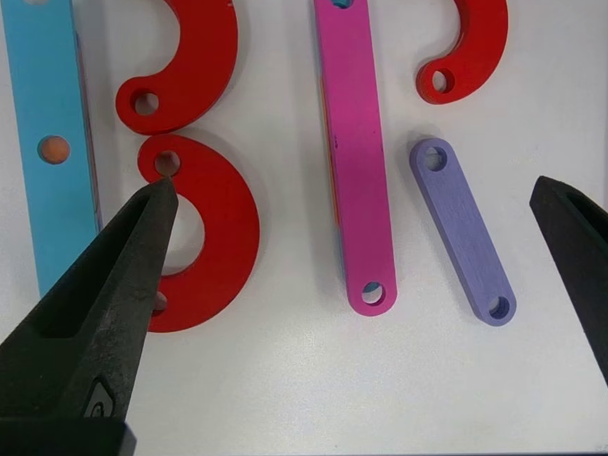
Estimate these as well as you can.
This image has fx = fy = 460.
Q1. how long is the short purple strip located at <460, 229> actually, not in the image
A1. ~88 millimeters.

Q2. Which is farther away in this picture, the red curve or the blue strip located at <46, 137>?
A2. The red curve.

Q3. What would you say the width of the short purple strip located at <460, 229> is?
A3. ~20 millimeters.

